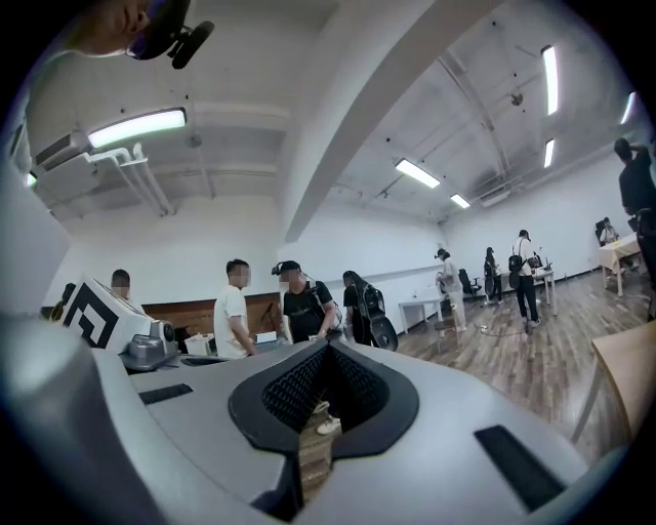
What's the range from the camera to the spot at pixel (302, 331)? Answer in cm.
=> 133
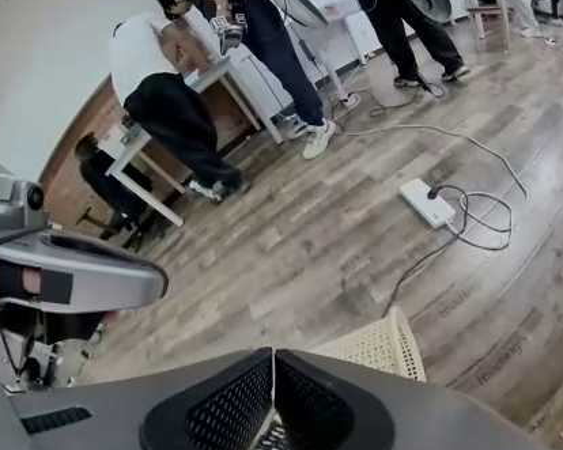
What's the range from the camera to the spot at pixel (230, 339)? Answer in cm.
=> 72
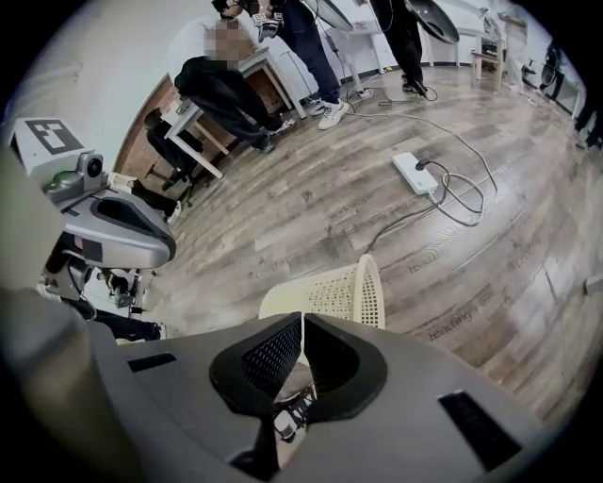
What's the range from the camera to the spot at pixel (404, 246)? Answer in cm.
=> 39
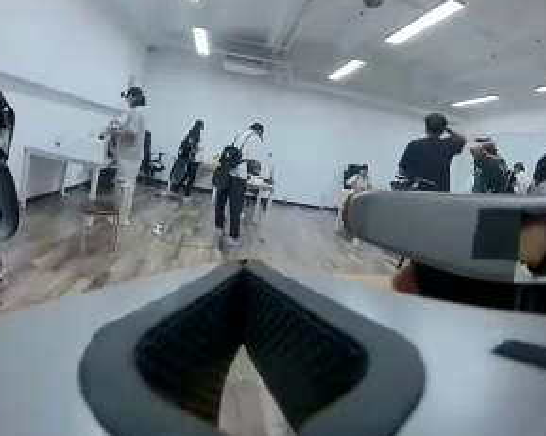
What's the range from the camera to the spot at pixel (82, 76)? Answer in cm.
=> 319
